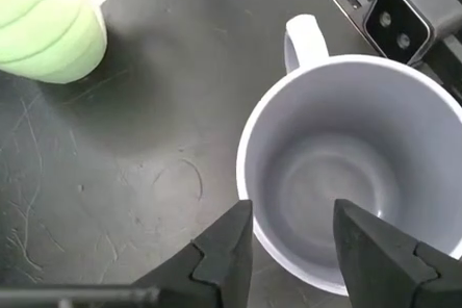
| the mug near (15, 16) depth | 15.4 cm. |
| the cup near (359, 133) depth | 18.6 cm. |
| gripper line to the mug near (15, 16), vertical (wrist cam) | 6.4 cm up. |
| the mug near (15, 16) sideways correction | 12.5 cm to the left. |
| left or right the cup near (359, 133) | Right. |
